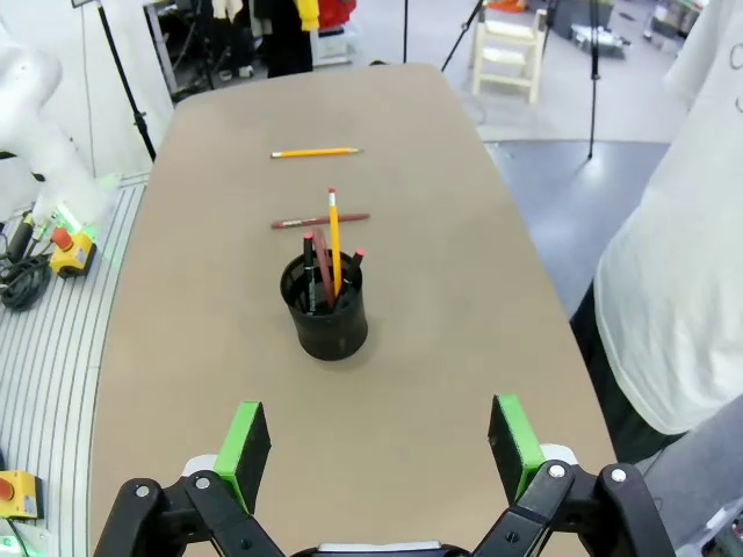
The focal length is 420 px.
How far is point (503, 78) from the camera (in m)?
2.379
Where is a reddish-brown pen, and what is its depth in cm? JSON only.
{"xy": [295, 223], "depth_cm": 59.1}
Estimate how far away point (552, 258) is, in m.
1.714
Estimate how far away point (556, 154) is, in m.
2.105
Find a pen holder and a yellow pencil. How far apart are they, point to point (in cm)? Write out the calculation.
Pen holder: pixel (331, 333), depth ~ 41.9 cm
Yellow pencil: pixel (337, 246), depth ~ 41.8 cm
Offset in the image plane ~ 8.7 cm
Depth offset = 41.9 - 41.8 = 0.1 cm
Total distance = sqrt(offset in the image plane**2 + depth offset**2) = sqrt(8.7**2 + 0.1**2) = 8.7 cm
